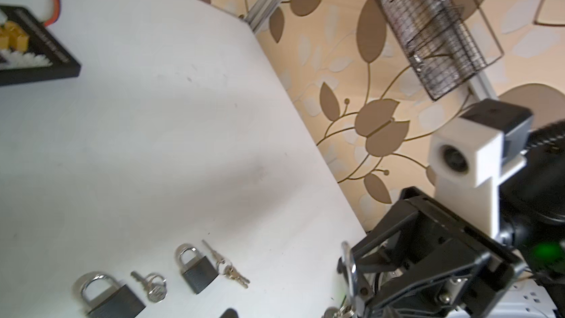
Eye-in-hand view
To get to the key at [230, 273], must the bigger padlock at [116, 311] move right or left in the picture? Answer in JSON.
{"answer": "right"}

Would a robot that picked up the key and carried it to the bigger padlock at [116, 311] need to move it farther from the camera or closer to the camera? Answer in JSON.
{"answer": "closer"}

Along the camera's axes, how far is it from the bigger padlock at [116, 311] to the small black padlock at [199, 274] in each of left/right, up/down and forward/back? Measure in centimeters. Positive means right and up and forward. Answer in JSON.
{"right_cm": 4.1, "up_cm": 0.8, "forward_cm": 6.6}

